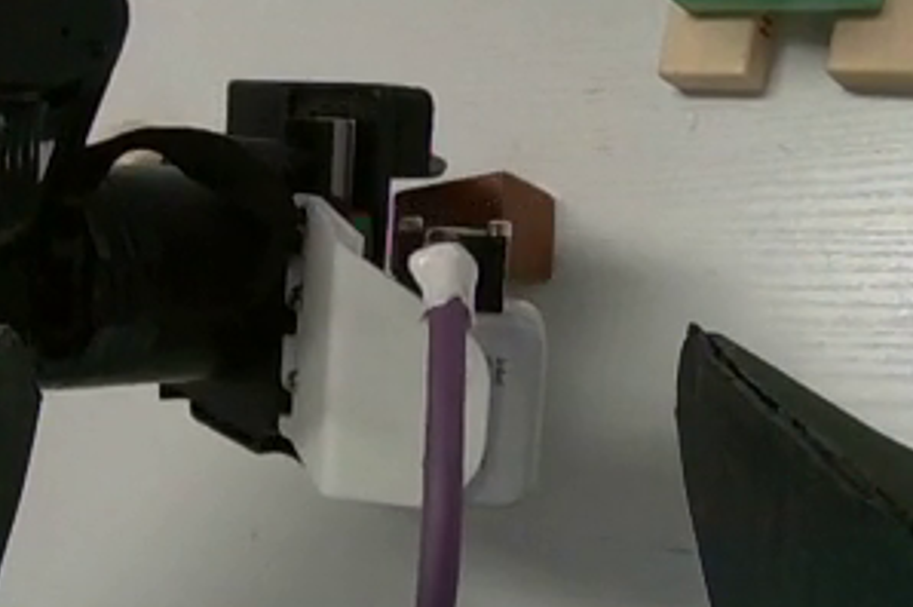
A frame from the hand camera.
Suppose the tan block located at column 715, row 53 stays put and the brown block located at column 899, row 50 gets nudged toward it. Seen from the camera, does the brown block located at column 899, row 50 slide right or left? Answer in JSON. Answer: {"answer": "left"}
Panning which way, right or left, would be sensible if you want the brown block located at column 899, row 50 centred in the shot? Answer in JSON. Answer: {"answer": "right"}
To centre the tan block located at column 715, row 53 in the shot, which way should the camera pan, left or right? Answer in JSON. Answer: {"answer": "right"}
